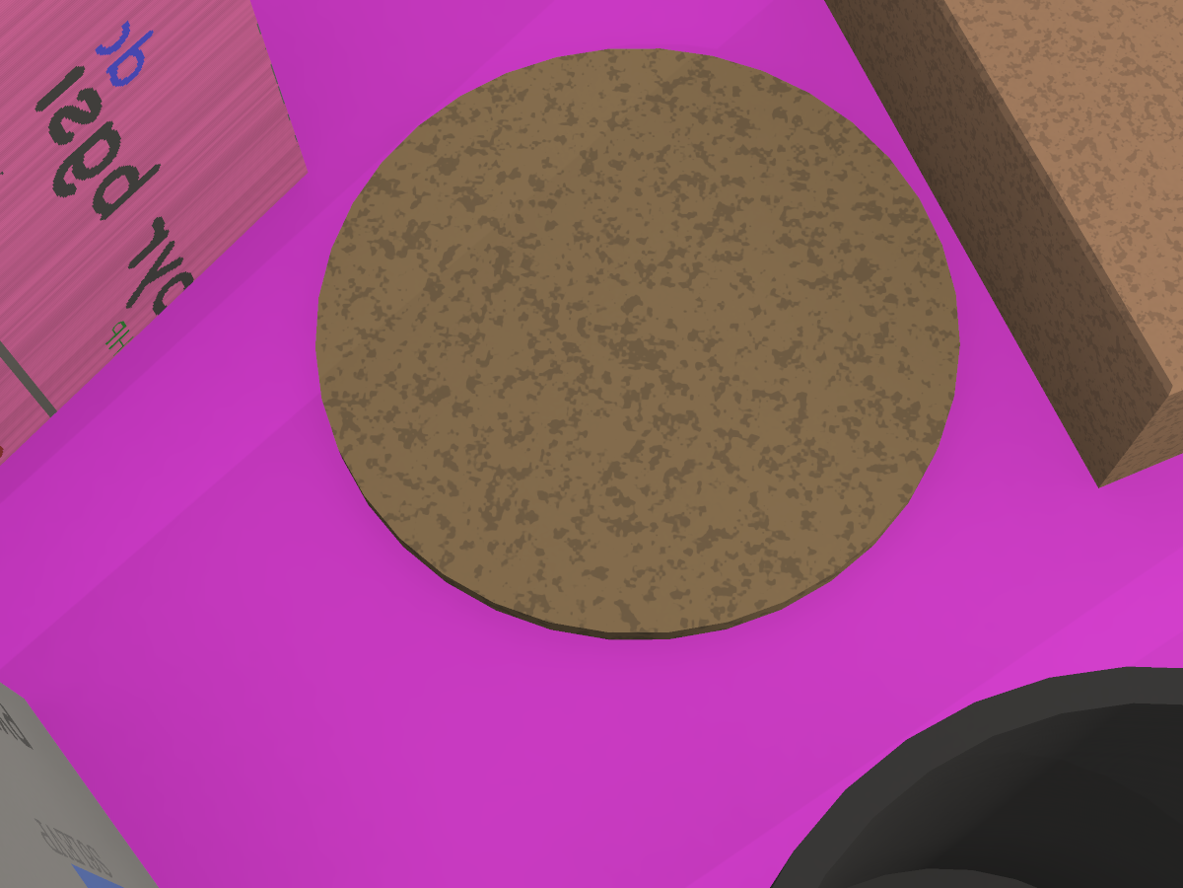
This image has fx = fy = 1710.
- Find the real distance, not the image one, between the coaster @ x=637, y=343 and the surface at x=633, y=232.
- The distance separating the coaster @ x=637, y=343 and the surface at x=633, y=232 is roughly 19 millimeters.
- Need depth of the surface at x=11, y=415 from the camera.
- Along the camera's viewing axis, the surface at x=11, y=415 is 251 millimeters out.
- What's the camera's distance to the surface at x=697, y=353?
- From the lens, the surface at x=697, y=353 is about 258 millimeters away.
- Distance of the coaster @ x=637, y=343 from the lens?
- The depth at the coaster @ x=637, y=343 is 259 millimeters.
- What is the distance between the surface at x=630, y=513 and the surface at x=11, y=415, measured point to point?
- Measured point to point, the surface at x=630, y=513 and the surface at x=11, y=415 are 92 millimeters apart.
